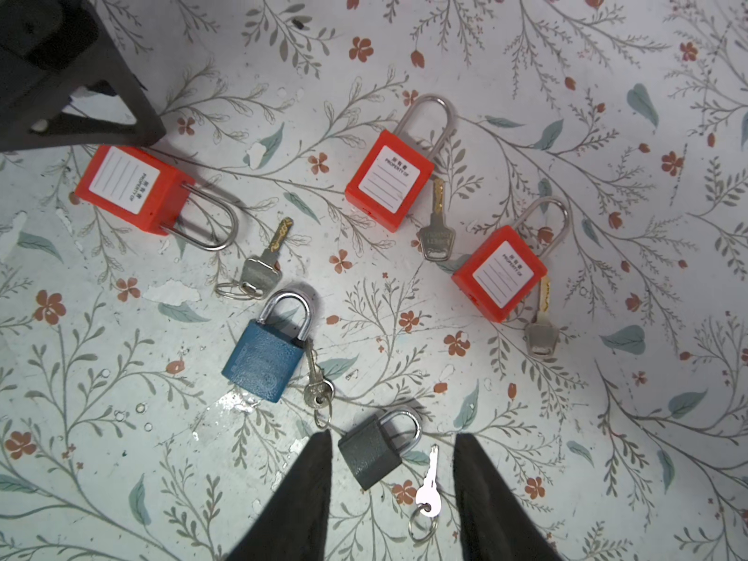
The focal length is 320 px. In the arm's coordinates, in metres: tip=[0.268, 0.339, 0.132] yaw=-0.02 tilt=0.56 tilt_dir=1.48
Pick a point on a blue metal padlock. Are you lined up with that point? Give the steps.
Blue metal padlock: at (264, 359)
Where the gripper would land: (382, 370)
Gap right in the image ≈ -0.071 m
Gap up in the image ≈ 0.011 m
Image right, in the arm's axes = (cos(yaw), sin(yaw)) = (cos(-0.02), sin(-0.02)) = (1.000, -0.020)
Image up, in the arm's axes = (-sin(yaw), cos(yaw)) = (0.020, 1.000)
Move = gap right × image right + gap up × image up = -0.071 × (1.000, -0.020) + 0.011 × (0.020, 1.000) = (-0.071, 0.012) m
Goal = tip + move = (0.268, 0.339) + (-0.071, 0.012) = (0.197, 0.351) m
Length of the move = √((-0.071)² + 0.012²) = 0.072 m
Lined up (within 0.02 m)? 0.072 ≥ 0.02, so no
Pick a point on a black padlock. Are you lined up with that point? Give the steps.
Black padlock: at (370, 452)
Where the gripper would land: (382, 370)
Gap right in the image ≈ -0.008 m
Gap up in the image ≈ -0.044 m
Image right, in the arm's axes = (cos(yaw), sin(yaw)) = (cos(-0.02), sin(-0.02)) = (1.000, -0.020)
Image up, in the arm's axes = (-sin(yaw), cos(yaw)) = (0.020, 1.000)
Move = gap right × image right + gap up × image up = -0.008 × (1.000, -0.020) + (-0.044) × (0.020, 1.000) = (-0.009, -0.044) m
Goal = tip + move = (0.268, 0.339) + (-0.009, -0.044) = (0.259, 0.295) m
Length of the move = √((-0.009)² + (-0.044)²) = 0.045 m
Lined up (within 0.02 m)? 0.045 ≥ 0.02, so no
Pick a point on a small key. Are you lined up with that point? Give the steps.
Small key: at (435, 236)
Where the gripper would land: (382, 370)
Gap right in the image ≈ 0.035 m
Gap up in the image ≈ 0.084 m
Image right, in the arm's axes = (cos(yaw), sin(yaw)) = (cos(-0.02), sin(-0.02)) = (1.000, -0.020)
Image up, in the arm's axes = (-sin(yaw), cos(yaw)) = (0.020, 1.000)
Move = gap right × image right + gap up × image up = 0.035 × (1.000, -0.020) + 0.084 × (0.020, 1.000) = (0.037, 0.083) m
Goal = tip + move = (0.268, 0.339) + (0.037, 0.083) = (0.305, 0.422) m
Length of the move = √(0.037² + 0.083²) = 0.091 m
Lined up (within 0.02 m)? 0.091 ≥ 0.02, so no
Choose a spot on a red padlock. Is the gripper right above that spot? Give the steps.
Red padlock: at (395, 170)
Where the gripper would land: (382, 370)
Gap right in the image ≈ 0.007 m
Gap up in the image ≈ 0.117 m
Image right, in the arm's axes = (cos(yaw), sin(yaw)) = (cos(-0.02), sin(-0.02)) = (1.000, -0.020)
Image up, in the arm's axes = (-sin(yaw), cos(yaw)) = (0.020, 1.000)
Move = gap right × image right + gap up × image up = 0.007 × (1.000, -0.020) + 0.117 × (0.020, 1.000) = (0.009, 0.117) m
Goal = tip + move = (0.268, 0.339) + (0.009, 0.117) = (0.277, 0.456) m
Length of the move = √(0.009² + 0.117²) = 0.117 m
Lined up (within 0.02 m)? 0.117 ≥ 0.02, so no
